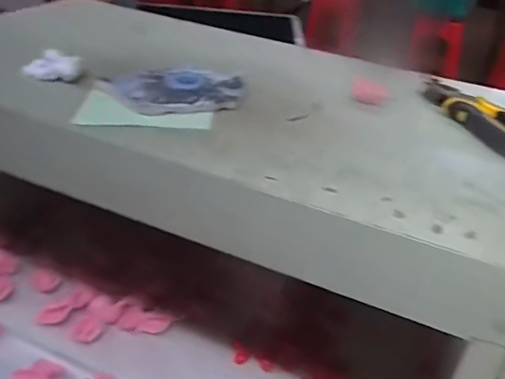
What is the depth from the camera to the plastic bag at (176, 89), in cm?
41.4
